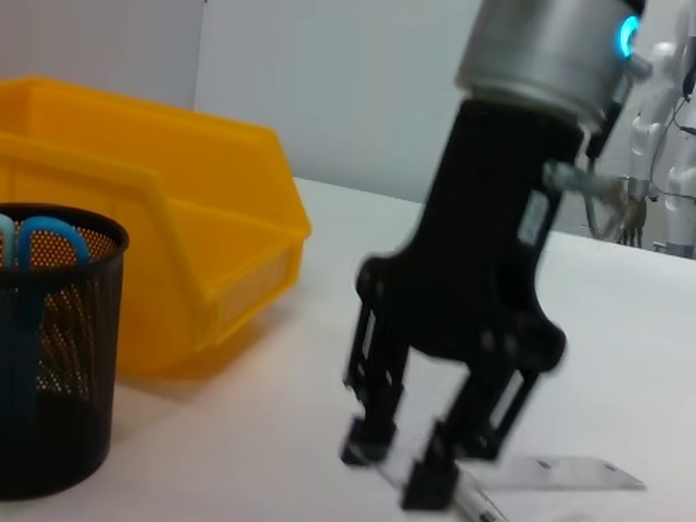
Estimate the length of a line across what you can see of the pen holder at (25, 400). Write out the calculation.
True size ~ 13.0 cm
Edges: (29, 203), (29, 498)
Size in pixels = 498 - 203 = 295 px
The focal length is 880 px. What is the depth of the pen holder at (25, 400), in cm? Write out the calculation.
Distance from the camera = focal length * true size / size in pixels = 880 * 13.0 / 295 = 38.8 cm
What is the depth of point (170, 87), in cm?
90.4
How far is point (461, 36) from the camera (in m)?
0.89
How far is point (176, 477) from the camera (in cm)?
40.4
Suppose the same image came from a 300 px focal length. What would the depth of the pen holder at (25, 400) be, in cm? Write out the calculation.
Distance from the camera = focal length * true size / size in pixels = 300 * 13.0 / 295 = 13.2 cm
